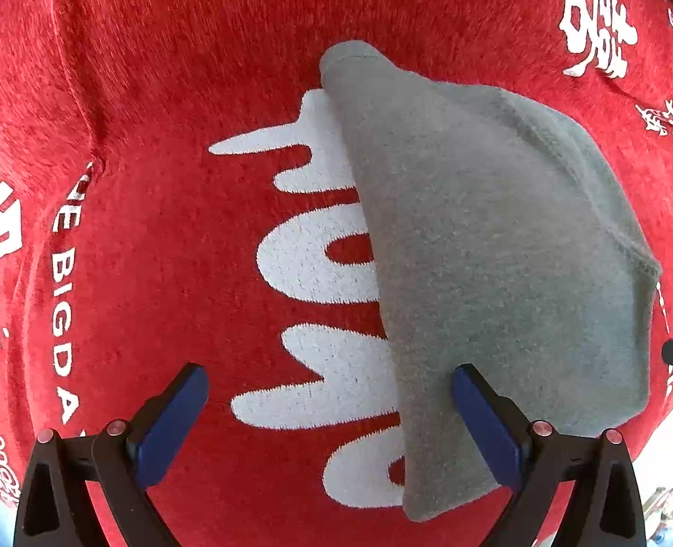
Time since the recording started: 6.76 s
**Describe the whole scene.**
A folded grey piece of cloth lies on a red fabric covered with white lettering and characters. Two black gripper fingers with dark blue pads reach in from the bottom of the view, and the right one is over the cloth.

**depth of the small grey fleece cloth at column 491, row 266
No need to be exact.**
13 cm

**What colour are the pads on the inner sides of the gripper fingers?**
Dark blue

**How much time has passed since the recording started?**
6.76 seconds have passed since the recording started.

**How much distance lies between point column 400, row 166 and point column 93, row 127, point to point? No need to be exact.**
25 cm

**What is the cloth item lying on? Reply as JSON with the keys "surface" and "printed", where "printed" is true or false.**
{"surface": "red fabric", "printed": true}

